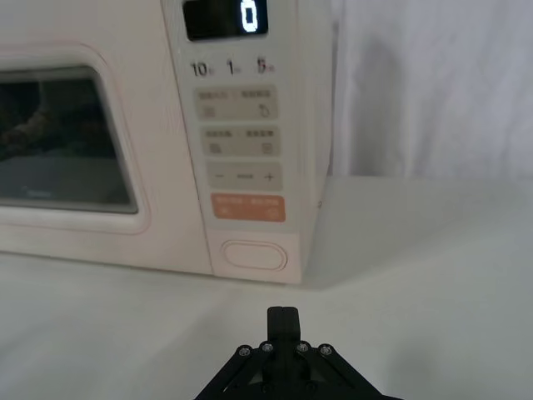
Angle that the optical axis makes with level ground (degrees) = 28
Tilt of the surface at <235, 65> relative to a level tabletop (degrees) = 89
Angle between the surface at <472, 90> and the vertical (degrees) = 3
